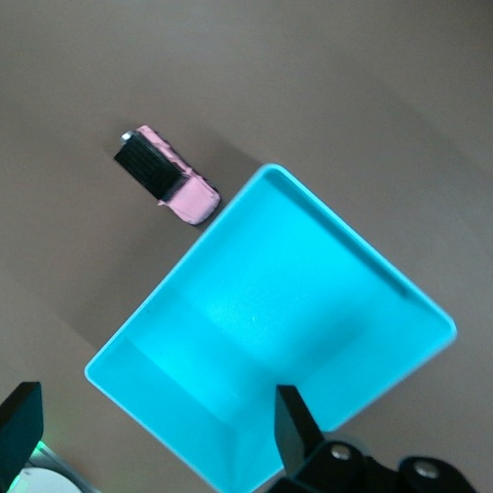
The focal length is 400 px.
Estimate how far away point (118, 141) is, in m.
0.46
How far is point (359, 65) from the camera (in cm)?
39.3
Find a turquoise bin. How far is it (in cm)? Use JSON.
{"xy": [280, 297], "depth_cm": 46.5}
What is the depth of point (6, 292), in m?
0.54
